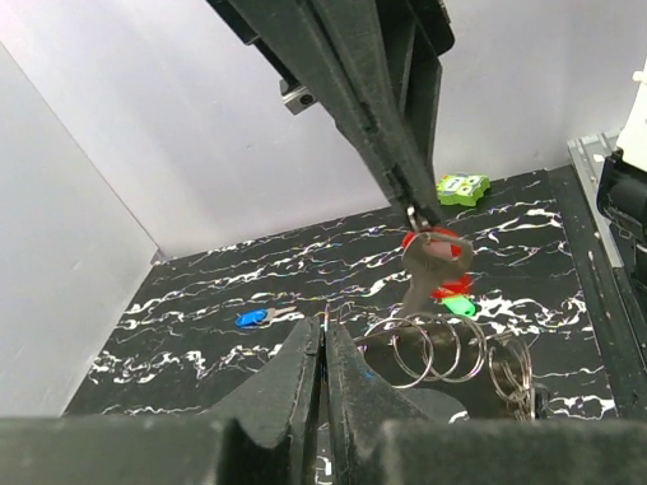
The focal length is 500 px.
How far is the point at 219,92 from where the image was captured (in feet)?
2.46

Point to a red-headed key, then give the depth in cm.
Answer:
(428, 261), 18.2 cm

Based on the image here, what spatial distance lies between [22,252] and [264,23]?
70.3 centimetres

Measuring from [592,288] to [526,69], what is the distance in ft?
1.00

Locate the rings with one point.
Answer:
(434, 350)

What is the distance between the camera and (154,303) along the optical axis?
2.769 feet

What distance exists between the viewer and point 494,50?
0.65 metres

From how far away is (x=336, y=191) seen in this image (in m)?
0.83

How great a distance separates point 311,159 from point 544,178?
34.3 centimetres

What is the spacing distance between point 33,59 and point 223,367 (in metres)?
0.55

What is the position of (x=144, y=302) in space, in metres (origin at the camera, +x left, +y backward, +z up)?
(0.309, -0.860, -0.104)

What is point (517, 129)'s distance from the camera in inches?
27.79

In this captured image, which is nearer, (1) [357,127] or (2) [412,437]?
(2) [412,437]

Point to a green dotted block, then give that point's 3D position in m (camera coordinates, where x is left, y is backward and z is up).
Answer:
(462, 190), at (-0.196, -0.703, 0.073)

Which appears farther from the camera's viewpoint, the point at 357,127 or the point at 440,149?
the point at 440,149

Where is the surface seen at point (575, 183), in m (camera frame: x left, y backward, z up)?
(-0.339, -0.669, 0.079)

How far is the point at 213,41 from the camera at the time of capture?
703 millimetres

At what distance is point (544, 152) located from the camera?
72.0cm

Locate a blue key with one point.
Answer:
(256, 317)

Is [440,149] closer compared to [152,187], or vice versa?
[440,149]

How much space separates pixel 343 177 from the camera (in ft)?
2.64
